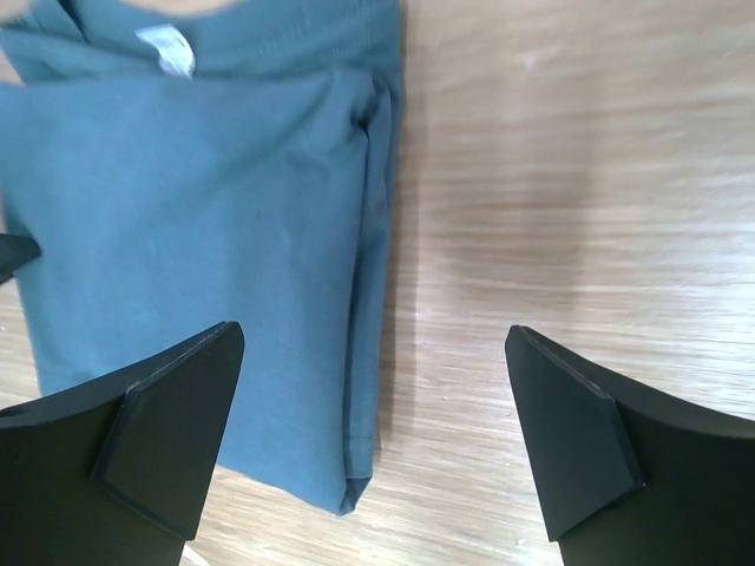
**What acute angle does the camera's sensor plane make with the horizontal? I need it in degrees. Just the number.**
27

